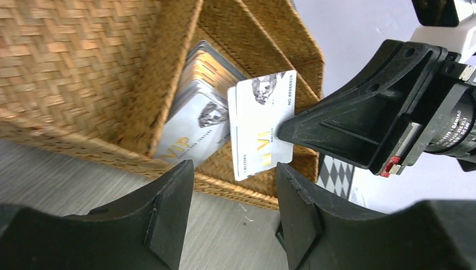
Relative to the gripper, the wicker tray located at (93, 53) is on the left.
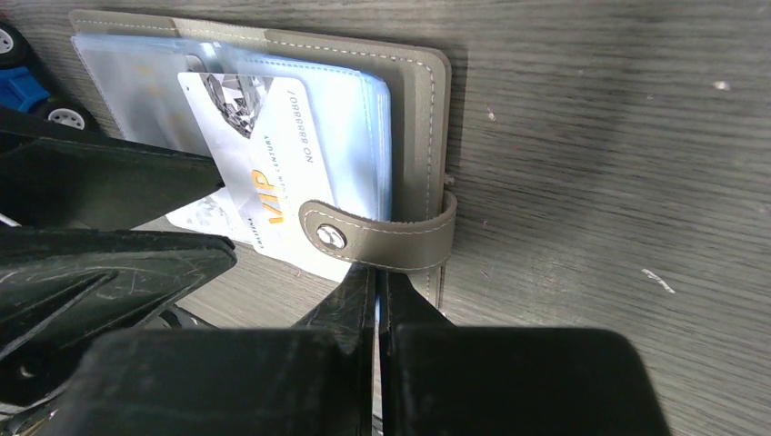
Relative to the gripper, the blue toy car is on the left.
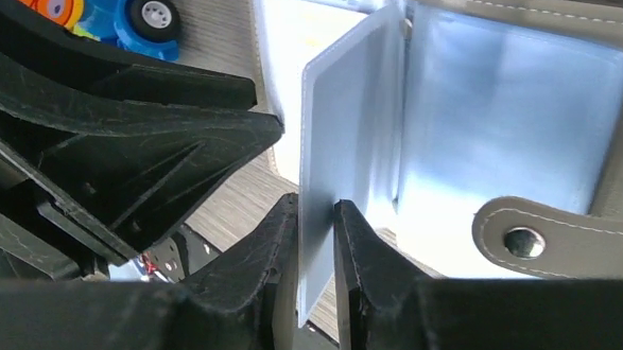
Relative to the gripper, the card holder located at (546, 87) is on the right.
